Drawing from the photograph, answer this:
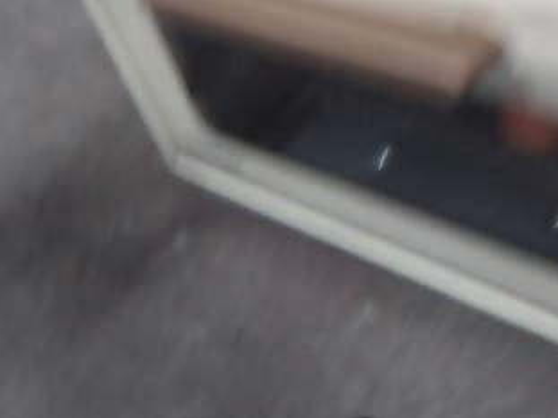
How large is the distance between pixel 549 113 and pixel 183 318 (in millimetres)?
236

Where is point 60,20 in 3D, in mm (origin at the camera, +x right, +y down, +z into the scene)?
(-172, -148, 645)

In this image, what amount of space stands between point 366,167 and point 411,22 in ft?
0.661

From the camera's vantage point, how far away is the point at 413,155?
446 millimetres

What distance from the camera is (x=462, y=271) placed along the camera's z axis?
36.4 cm

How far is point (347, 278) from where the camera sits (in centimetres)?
42.1

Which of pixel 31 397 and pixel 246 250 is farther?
pixel 246 250

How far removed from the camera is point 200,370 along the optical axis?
40.4 centimetres

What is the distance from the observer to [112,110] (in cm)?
55.7

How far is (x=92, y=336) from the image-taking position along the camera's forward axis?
1.422 feet

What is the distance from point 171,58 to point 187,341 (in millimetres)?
144

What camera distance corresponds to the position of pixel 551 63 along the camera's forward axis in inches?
9.44

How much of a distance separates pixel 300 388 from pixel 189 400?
56 millimetres

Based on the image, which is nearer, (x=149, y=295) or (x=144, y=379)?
(x=144, y=379)

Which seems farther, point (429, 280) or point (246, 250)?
point (246, 250)

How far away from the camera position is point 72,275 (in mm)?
465

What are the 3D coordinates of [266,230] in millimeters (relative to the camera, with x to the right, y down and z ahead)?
(-7, 12, 456)

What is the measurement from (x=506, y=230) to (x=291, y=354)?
0.122m

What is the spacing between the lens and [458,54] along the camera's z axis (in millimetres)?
235

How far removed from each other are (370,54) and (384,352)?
184 millimetres

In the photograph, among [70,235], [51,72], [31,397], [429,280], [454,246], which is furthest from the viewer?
[51,72]

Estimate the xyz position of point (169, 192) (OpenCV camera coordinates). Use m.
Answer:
(-0.067, -0.010, 0.493)

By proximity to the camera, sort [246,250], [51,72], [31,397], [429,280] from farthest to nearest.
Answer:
[51,72], [246,250], [31,397], [429,280]
